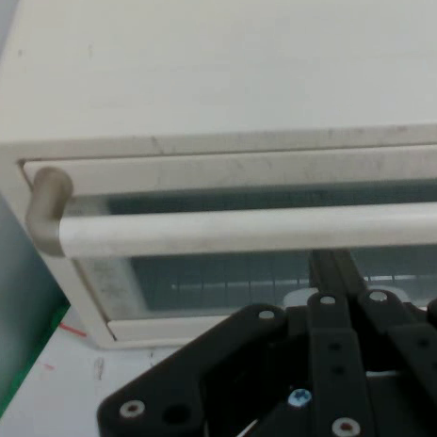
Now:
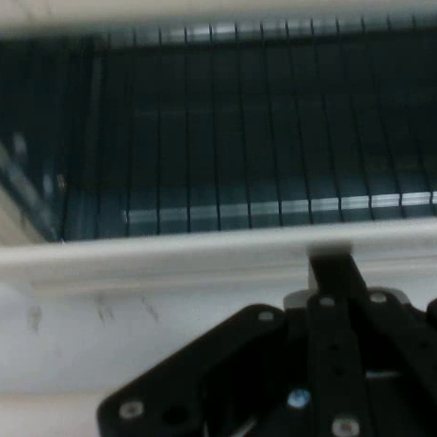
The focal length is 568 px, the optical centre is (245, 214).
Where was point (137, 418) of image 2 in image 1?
on the gripper
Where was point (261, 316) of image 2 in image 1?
on the gripper
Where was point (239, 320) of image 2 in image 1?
on the gripper
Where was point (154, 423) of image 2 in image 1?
on the gripper
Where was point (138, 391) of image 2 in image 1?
on the gripper
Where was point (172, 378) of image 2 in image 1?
on the gripper
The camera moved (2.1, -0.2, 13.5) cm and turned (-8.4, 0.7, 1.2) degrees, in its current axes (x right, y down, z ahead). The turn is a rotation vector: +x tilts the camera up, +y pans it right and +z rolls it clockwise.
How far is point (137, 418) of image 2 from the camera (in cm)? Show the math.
Match in image 1: it moves with the camera, so can't triangulate
Depth by eye ≈ 10.4 cm
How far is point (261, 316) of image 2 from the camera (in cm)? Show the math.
Match in image 1: it moves with the camera, so can't triangulate
Depth by eye ≈ 13.9 cm
